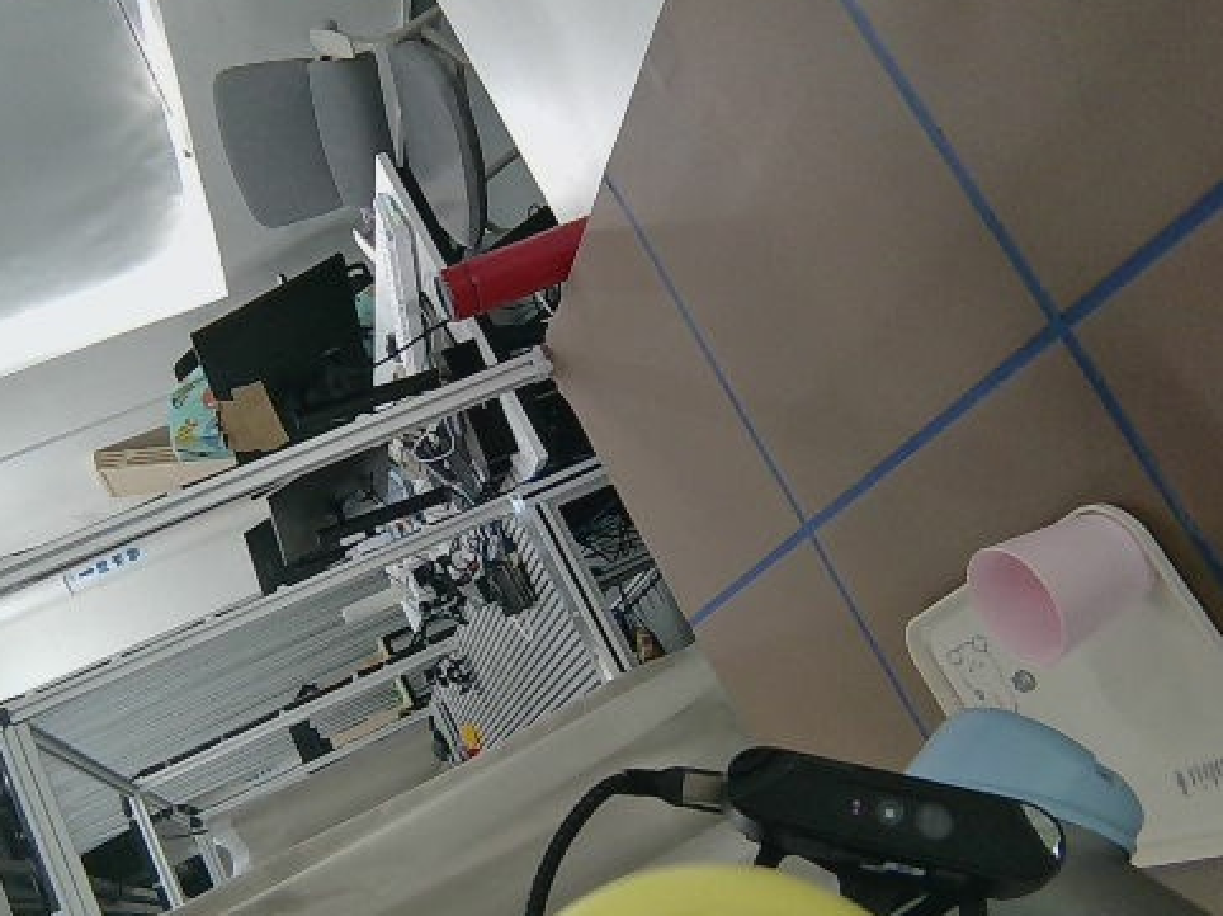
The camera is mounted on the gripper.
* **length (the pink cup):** 3.8 inches
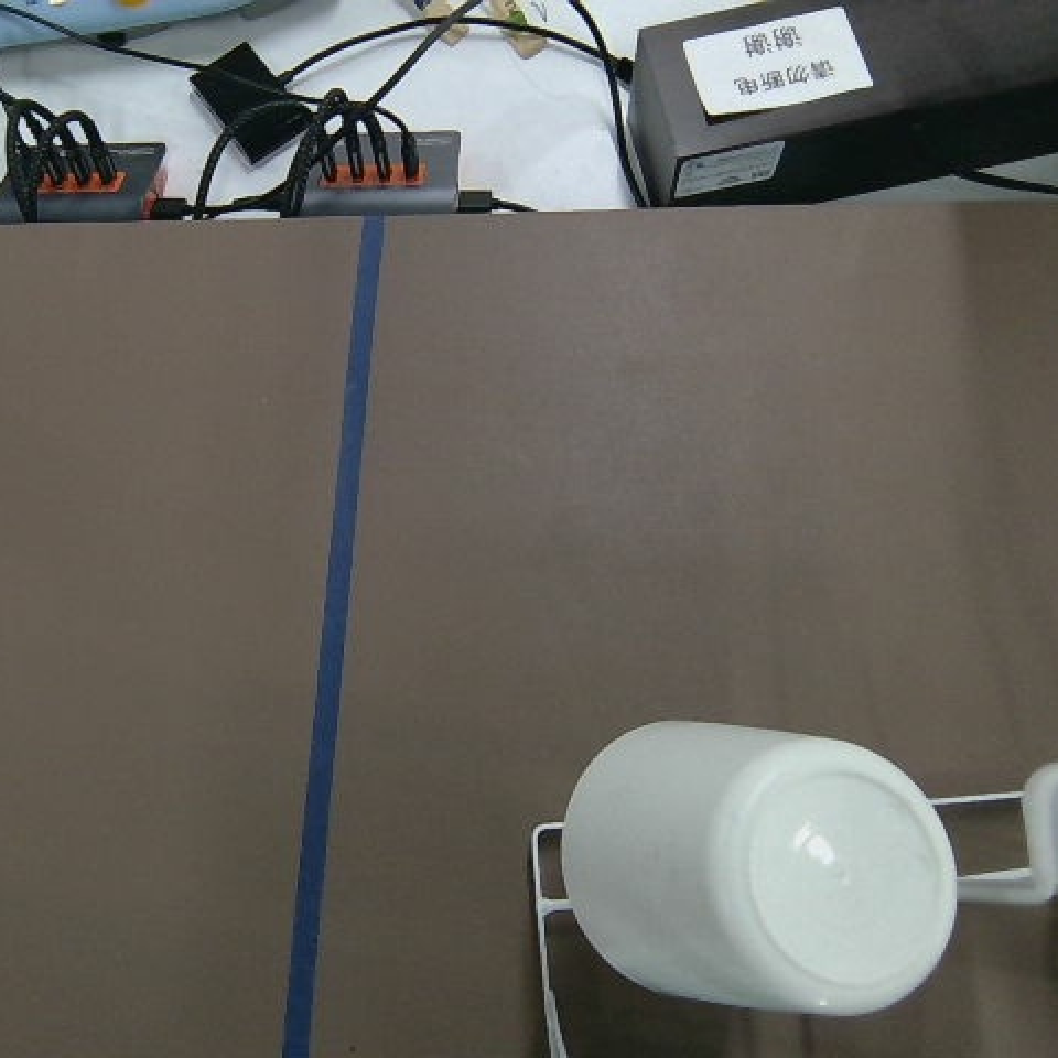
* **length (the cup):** 3.5 inches
